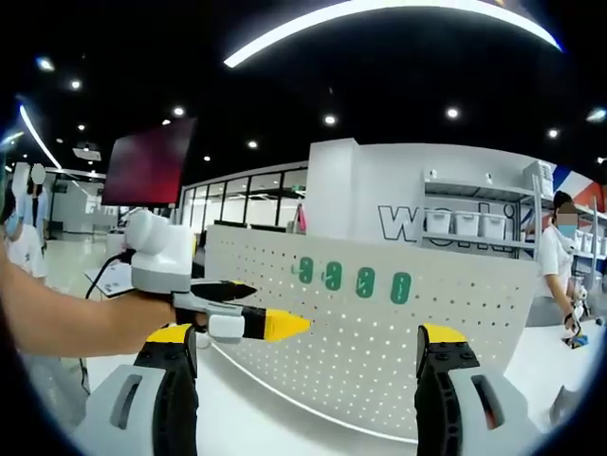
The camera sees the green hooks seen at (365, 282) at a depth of 27.4 cm.
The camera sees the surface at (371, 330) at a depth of 26.3 cm.
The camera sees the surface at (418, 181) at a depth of 233.0 cm.
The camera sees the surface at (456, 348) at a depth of 6.6 cm.
